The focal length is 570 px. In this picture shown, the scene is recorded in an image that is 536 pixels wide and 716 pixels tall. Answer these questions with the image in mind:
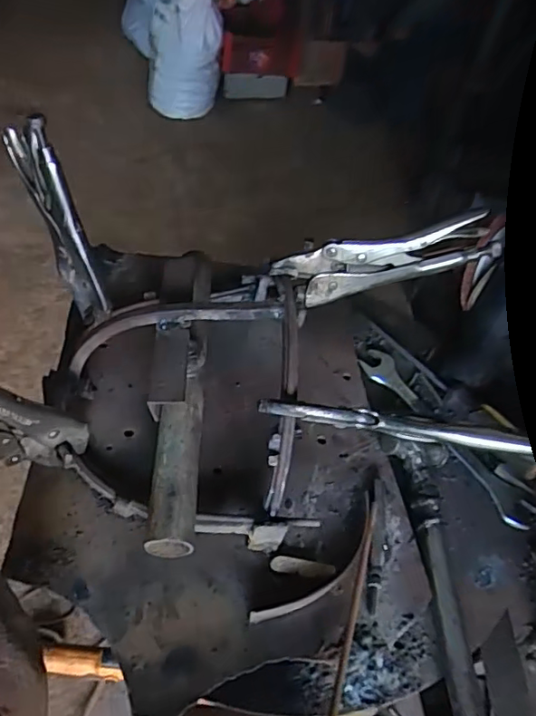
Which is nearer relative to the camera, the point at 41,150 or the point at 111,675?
the point at 41,150

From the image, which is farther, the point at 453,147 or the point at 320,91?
the point at 320,91

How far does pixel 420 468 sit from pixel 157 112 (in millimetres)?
2496

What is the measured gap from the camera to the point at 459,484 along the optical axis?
51.6 centimetres

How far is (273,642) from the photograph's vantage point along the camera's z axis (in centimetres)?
38.4

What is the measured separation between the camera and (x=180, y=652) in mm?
371

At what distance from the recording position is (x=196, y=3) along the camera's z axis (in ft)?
7.538

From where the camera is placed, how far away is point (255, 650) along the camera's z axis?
14.94 inches

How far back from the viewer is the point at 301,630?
15.49 inches

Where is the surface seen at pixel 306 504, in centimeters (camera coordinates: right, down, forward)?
(3.1, 11.7, 45.6)

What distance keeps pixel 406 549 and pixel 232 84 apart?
2.599 meters

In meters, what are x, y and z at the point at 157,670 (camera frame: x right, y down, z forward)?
(-0.070, 0.197, 0.360)

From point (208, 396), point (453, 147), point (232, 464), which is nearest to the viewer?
point (232, 464)

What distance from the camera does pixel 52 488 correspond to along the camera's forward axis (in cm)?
42.3

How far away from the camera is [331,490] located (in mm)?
469

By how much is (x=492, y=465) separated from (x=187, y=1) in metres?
2.416

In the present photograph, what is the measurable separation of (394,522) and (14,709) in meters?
0.291

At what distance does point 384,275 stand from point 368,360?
0.154m

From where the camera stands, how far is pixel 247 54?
2466 millimetres

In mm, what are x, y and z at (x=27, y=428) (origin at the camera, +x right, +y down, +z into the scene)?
(-152, 44, 361)

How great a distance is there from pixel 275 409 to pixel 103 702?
950mm

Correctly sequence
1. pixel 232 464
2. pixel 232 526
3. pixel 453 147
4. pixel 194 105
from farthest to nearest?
pixel 194 105
pixel 453 147
pixel 232 464
pixel 232 526

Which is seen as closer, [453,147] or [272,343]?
[272,343]
